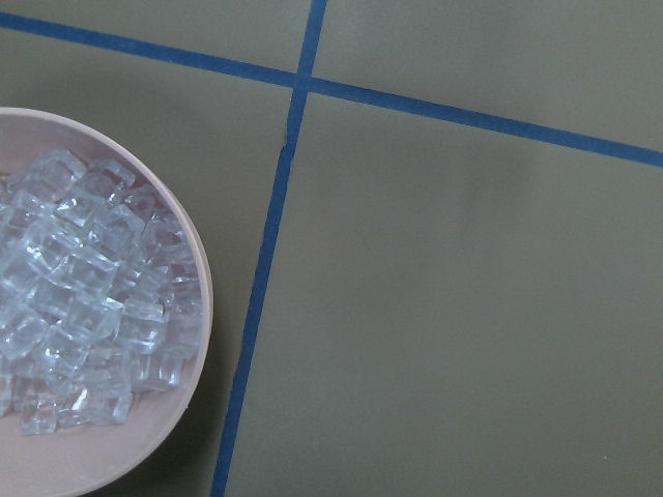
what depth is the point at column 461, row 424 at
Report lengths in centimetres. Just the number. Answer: 34
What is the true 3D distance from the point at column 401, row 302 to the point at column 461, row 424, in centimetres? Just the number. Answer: 10
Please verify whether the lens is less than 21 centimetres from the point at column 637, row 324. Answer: no
